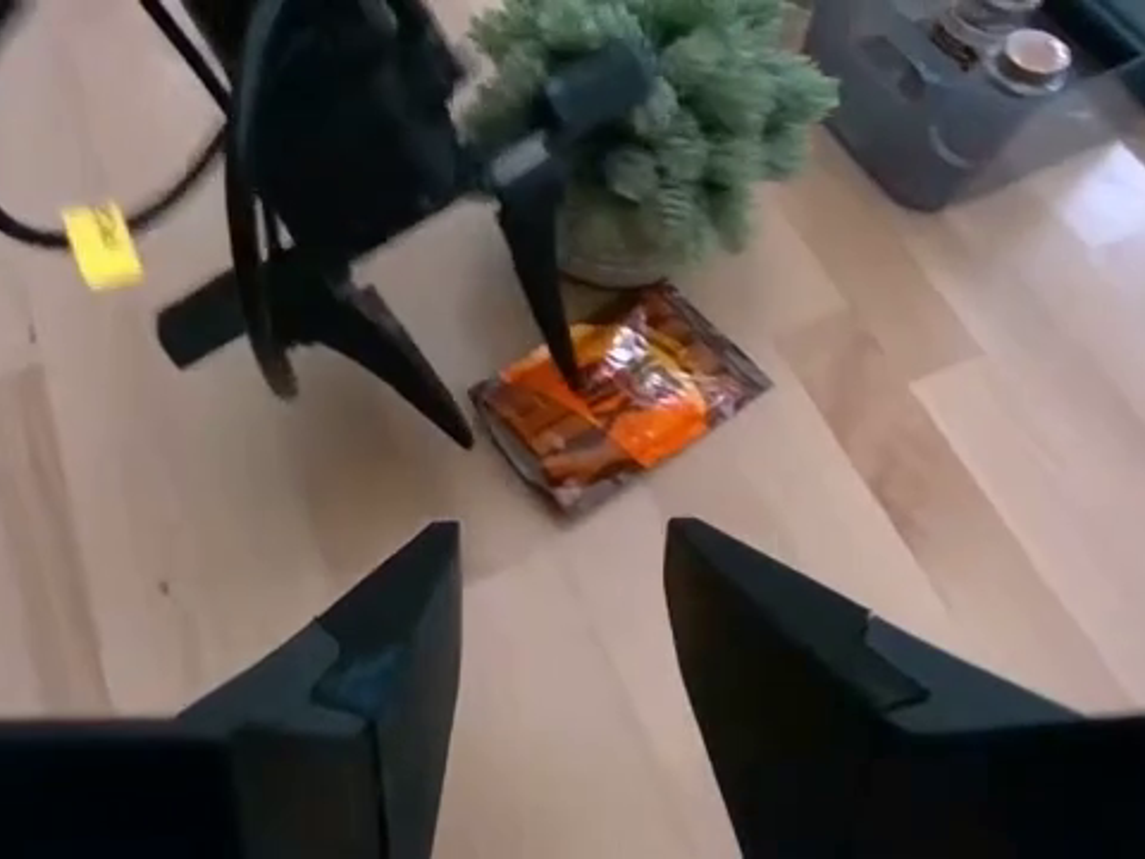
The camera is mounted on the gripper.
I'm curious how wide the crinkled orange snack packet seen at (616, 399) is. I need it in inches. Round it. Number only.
3

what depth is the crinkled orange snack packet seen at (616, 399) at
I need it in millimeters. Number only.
343

